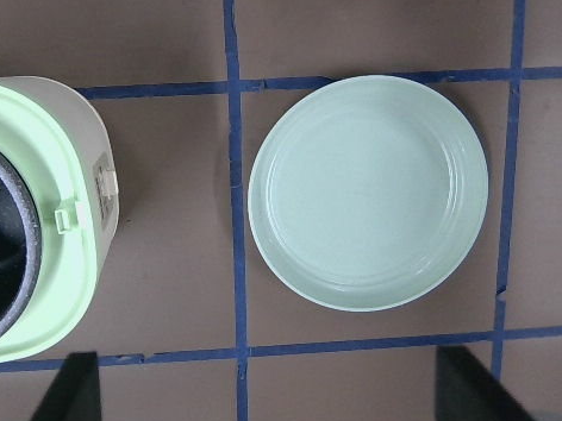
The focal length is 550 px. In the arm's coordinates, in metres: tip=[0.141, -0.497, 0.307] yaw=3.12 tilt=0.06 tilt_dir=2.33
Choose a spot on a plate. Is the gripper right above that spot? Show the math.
Plate: at (367, 202)
Where the gripper would land: (223, 180)
Error right in the image ≈ 0.121 m
Error up in the image ≈ -0.021 m
Image right, in the arm's axes = (cos(yaw), sin(yaw)) = (cos(3.12), sin(3.12)) = (-1.000, 0.022)
Image up, in the arm's axes = (-sin(yaw), cos(yaw)) = (-0.022, -1.000)
Move = error right × image right + error up × image up = 0.121 × (-1.000, 0.022) + (-0.021) × (-0.022, -1.000) = (-0.121, 0.024) m
Goal = tip + move = (0.141, -0.497) + (-0.121, 0.024) = (0.020, -0.473) m
Length of the move = √((-0.121)² + 0.024²) = 0.123 m
Lined up (within 0.02 m)? 0.123 ≥ 0.02, so no
